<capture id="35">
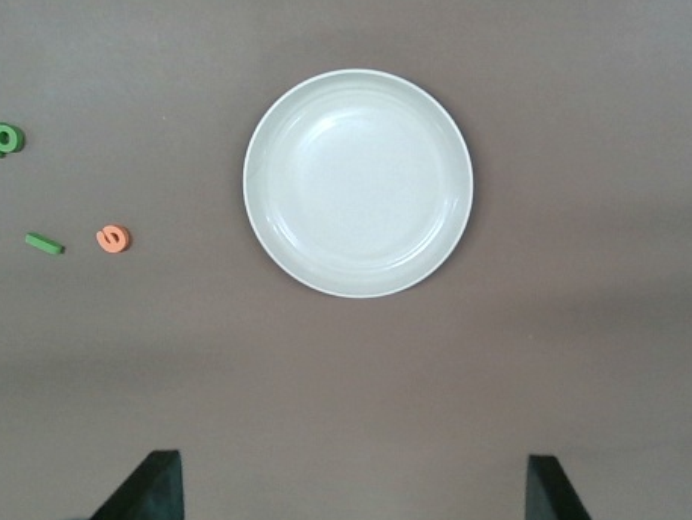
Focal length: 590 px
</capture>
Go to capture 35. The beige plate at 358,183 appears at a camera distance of 521 mm.
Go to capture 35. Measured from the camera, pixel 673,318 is 518 mm away.
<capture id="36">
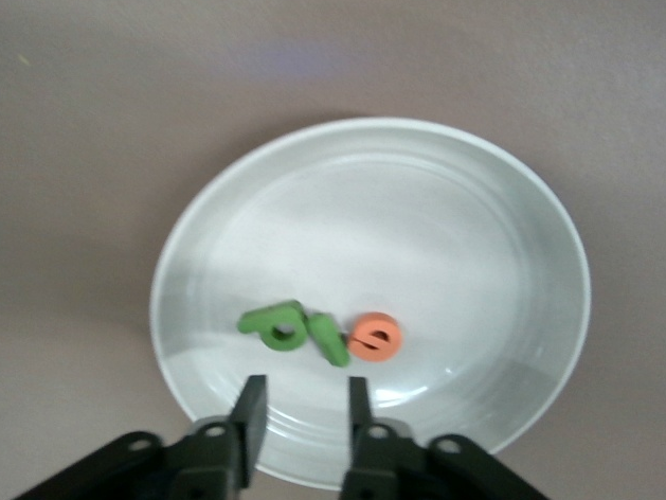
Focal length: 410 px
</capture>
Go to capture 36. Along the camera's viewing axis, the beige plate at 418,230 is 187 mm out.
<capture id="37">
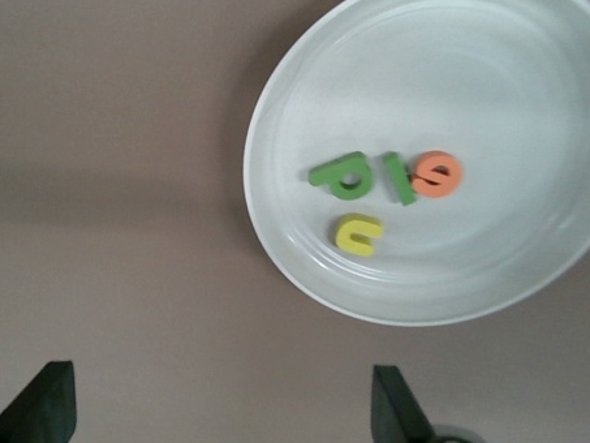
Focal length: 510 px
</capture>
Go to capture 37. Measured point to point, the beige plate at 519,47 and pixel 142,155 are 202 mm apart.
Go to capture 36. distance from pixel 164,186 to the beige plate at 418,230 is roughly 116 mm
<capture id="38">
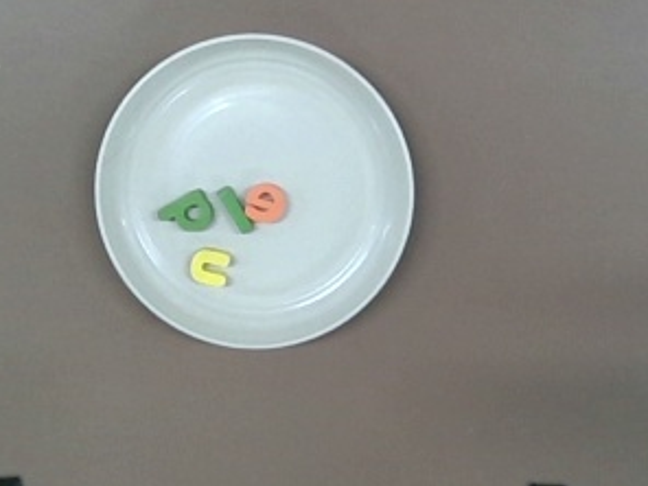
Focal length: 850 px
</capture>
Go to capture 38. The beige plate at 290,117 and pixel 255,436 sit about 215 mm from each other.
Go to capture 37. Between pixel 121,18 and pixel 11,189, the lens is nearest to pixel 121,18.
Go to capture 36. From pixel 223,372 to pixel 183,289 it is 53 mm.
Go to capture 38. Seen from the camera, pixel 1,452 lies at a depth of 581 mm.
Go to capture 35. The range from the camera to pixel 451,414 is 567 mm.
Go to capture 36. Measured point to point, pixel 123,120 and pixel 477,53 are 148 mm apart.
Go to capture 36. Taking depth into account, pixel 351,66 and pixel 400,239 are 77 mm apart.
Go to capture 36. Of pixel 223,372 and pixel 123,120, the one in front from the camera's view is pixel 123,120.
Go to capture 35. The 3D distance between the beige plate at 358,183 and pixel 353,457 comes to 276 mm.
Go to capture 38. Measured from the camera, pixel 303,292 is 554 mm away.
